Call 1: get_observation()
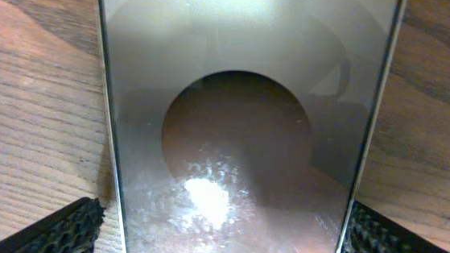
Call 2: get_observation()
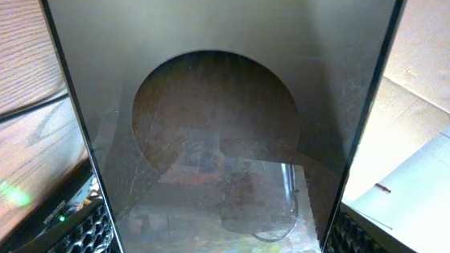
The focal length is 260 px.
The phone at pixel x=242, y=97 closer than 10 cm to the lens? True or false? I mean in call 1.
true
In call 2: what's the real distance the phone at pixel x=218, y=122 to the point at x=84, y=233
5.0 cm
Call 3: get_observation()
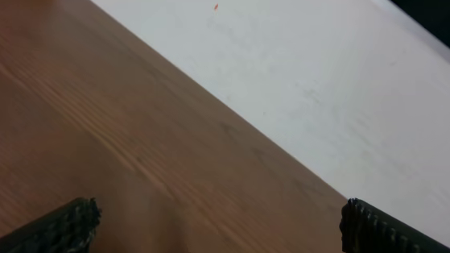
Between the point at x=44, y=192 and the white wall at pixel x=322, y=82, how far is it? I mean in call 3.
52.5 cm
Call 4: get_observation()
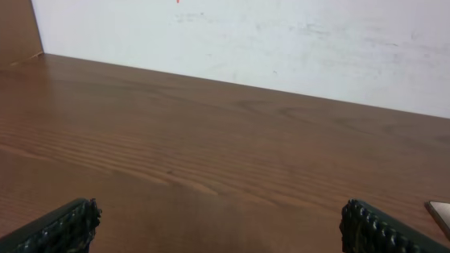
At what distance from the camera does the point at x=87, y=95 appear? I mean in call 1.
8.4 cm
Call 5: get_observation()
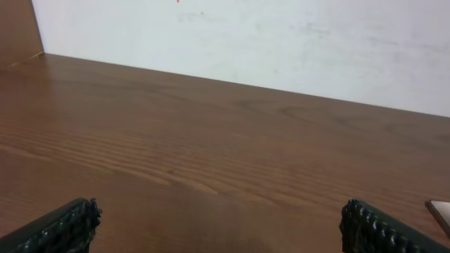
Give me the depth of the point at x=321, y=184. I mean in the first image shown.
9.0 cm
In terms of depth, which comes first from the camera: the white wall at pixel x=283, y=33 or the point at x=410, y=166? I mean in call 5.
the point at x=410, y=166
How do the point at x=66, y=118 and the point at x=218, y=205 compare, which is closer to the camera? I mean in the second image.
the point at x=218, y=205
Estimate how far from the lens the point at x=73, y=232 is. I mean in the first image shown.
8.4 cm
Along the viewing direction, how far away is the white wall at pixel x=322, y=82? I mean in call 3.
56.6 cm
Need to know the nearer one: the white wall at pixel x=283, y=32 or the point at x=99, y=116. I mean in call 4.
the point at x=99, y=116
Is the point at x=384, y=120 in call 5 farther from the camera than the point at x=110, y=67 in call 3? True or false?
true
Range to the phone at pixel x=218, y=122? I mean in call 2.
7.7 cm
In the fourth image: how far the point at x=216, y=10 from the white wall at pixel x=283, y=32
14.8 cm
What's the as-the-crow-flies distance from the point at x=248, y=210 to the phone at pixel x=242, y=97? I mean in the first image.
4.2 cm
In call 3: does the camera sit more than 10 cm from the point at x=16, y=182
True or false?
true
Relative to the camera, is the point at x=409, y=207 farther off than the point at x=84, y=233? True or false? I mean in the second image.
true
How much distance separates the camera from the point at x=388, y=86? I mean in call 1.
7.9 cm
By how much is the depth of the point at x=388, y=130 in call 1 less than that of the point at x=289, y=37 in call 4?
46.4 cm
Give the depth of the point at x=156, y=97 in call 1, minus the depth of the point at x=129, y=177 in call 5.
-24.6 cm
